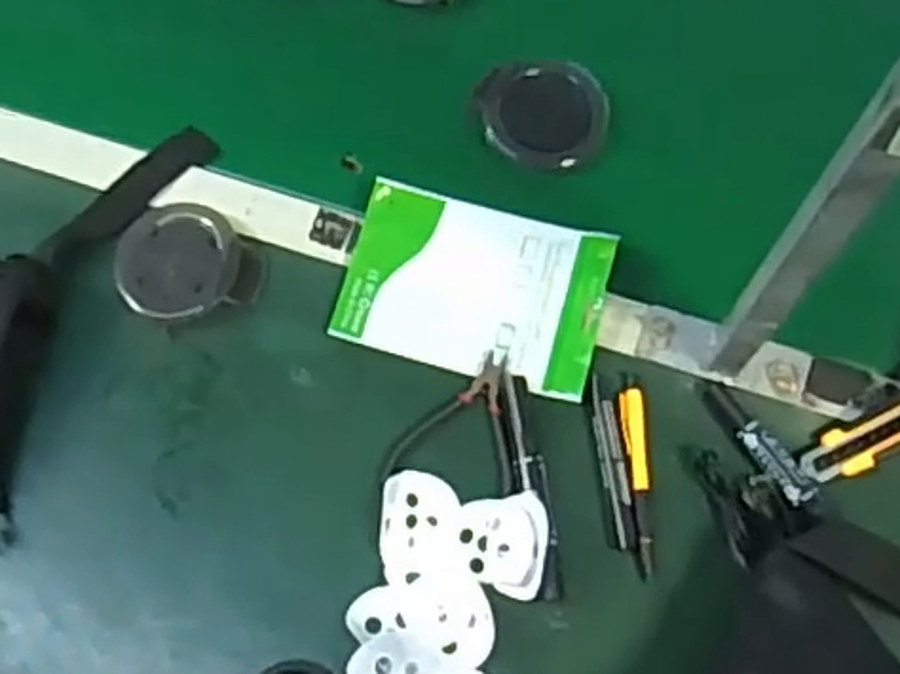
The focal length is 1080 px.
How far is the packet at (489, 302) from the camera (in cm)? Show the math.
Endpoints: (348, 258), (601, 322)
True span ≈ 17.8 cm
Span in pixels = √((601 - 348)² + (322 - 258)²) = 261 px
Distance from the camera = focal length · true span / span in pixels = 1080 · 17.8 / 261 = 73.7 cm
